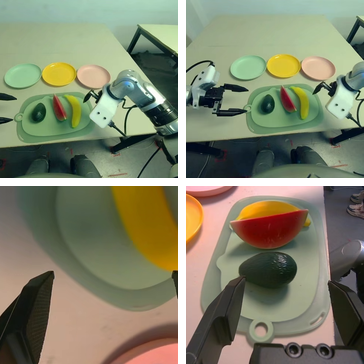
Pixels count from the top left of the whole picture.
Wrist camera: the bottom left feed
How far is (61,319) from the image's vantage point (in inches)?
8.50

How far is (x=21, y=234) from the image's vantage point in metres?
0.172

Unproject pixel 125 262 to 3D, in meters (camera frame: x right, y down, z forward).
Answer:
(0.037, -0.013, 0.204)

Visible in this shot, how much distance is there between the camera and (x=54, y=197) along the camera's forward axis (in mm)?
164

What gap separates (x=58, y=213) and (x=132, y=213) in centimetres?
6.4

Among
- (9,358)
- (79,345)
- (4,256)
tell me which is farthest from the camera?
(79,345)

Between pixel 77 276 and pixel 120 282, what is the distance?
47mm

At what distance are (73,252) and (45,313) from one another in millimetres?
88

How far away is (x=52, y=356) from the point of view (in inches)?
9.18

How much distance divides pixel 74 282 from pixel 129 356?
4.83 inches

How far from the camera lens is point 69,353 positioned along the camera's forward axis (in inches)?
9.33

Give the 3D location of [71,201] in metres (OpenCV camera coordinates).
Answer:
(-0.014, -0.060, 0.168)

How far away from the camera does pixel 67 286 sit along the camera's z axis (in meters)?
0.202

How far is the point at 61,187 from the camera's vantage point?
0.162 meters

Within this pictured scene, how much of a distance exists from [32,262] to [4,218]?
0.043 m

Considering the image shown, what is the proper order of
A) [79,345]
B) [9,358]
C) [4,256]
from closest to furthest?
[9,358]
[4,256]
[79,345]

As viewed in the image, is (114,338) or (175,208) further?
(114,338)

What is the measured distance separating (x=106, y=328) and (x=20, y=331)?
167mm

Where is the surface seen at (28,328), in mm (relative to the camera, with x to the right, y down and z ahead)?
(-24, 21, 84)

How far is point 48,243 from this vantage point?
18.0 centimetres

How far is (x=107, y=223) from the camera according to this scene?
0.597ft

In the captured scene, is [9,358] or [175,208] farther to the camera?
[175,208]

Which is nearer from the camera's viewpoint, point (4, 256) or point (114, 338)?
point (4, 256)
